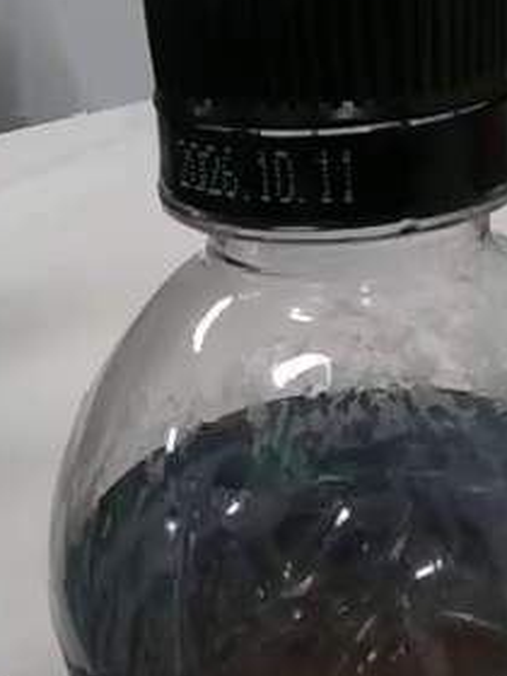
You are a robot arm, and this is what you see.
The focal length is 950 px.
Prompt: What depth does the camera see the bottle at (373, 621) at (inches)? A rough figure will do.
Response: It's roughly 3 in from the lens.

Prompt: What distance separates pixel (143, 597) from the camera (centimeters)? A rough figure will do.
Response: Maybe 8 cm.

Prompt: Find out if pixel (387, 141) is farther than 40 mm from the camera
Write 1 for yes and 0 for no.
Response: 1

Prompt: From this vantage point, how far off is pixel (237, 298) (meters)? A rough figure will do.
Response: About 0.08 m from the camera.

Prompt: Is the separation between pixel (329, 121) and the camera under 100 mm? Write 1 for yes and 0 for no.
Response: 1

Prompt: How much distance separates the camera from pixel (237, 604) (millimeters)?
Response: The depth is 79 mm.

